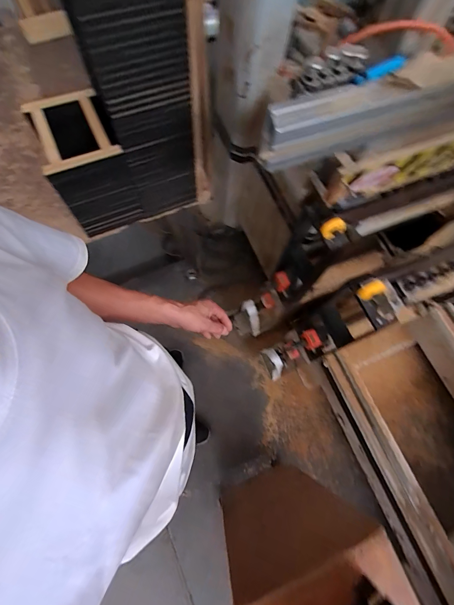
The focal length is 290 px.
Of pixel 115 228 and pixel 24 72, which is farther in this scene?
pixel 24 72

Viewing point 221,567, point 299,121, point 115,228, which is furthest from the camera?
point 221,567

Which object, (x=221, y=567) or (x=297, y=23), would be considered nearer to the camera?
(x=297, y=23)

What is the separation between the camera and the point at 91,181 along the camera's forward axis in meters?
0.75

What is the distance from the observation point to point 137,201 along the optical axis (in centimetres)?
88.7

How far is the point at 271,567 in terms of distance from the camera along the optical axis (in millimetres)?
602

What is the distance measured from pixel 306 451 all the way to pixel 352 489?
242mm

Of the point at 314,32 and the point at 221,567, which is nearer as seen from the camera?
the point at 314,32

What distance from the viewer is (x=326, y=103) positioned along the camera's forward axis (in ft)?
1.22

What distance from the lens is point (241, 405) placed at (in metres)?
1.49

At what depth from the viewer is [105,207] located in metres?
0.86

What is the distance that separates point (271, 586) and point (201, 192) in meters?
1.06

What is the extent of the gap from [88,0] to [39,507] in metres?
0.67

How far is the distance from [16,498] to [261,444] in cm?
139.9

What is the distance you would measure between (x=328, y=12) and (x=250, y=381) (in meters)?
1.58

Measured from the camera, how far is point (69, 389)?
0.744 ft

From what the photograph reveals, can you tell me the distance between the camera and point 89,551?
223 millimetres

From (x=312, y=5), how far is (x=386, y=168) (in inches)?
44.27

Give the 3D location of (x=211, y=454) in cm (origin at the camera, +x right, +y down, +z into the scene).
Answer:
(-7.4, 72.5, 139.7)

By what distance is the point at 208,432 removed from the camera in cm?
143.4

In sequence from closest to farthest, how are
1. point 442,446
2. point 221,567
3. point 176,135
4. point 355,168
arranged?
point 355,168 → point 176,135 → point 221,567 → point 442,446

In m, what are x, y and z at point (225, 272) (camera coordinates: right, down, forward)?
(-0.010, -0.182, 1.761)

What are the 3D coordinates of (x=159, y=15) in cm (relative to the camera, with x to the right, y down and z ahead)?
(-11.5, -48.5, 49.6)
